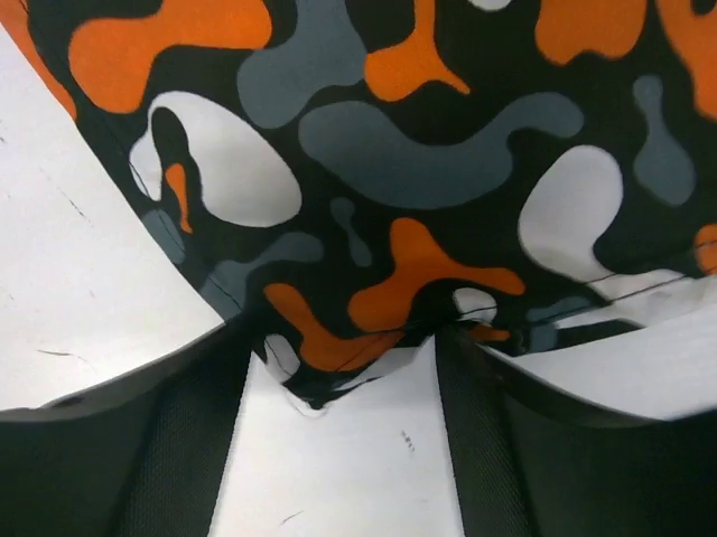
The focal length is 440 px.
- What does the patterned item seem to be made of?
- It seems to be made of thin woven fabric.
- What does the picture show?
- Two dark gripper fingers are at the corner of a piece of patterned cloth lying on a scuffed white surface.
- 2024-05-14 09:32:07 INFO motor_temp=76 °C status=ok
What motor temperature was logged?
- 76 °C
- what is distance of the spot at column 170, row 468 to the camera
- ~8 centimeters
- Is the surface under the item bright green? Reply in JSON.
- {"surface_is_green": false, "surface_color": "white"}
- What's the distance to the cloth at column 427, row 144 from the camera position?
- ~11 centimeters
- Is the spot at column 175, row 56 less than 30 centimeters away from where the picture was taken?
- yes
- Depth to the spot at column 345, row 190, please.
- ~12 centimeters
